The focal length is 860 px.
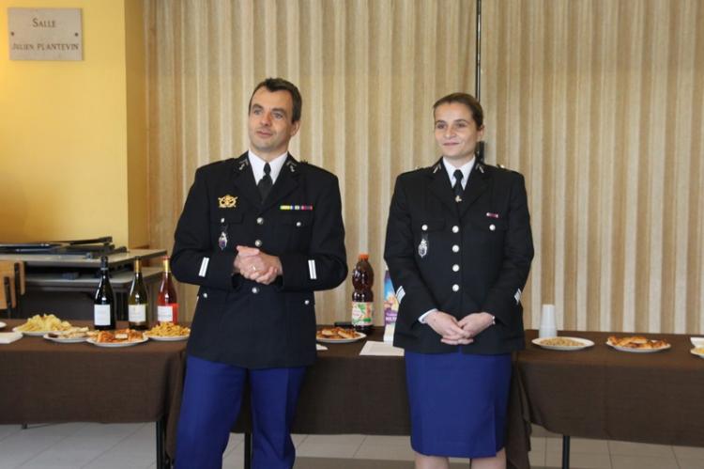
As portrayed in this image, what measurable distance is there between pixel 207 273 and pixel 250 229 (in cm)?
20

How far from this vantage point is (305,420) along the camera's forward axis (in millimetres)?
3131

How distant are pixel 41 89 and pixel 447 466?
4.19 m

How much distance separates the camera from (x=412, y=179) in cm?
294

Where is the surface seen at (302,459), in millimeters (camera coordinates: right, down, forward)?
(-244, 1111, 4250)

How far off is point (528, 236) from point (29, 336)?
6.66 feet

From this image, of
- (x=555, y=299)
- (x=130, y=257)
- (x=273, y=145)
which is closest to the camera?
(x=273, y=145)

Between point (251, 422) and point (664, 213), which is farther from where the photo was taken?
point (664, 213)

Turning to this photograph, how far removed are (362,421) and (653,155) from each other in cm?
367

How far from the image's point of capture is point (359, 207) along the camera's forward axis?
622cm

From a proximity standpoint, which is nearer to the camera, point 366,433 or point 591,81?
point 366,433

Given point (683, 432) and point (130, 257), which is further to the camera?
point (130, 257)

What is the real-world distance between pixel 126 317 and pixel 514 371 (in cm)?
274

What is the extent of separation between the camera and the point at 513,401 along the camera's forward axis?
2.98 metres

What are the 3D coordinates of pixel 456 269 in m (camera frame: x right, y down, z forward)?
(0.34, 0.11, 2.78)

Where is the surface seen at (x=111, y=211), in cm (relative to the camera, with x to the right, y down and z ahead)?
(-165, -16, 586)

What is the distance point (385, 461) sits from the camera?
4.25 m

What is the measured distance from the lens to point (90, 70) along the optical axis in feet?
19.0

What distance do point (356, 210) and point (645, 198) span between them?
2.02 m

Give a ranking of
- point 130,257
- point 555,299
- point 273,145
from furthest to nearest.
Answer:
point 555,299
point 130,257
point 273,145

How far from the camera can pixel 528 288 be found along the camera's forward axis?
6.07m

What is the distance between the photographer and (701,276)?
233 inches

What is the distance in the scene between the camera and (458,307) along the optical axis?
2.78m
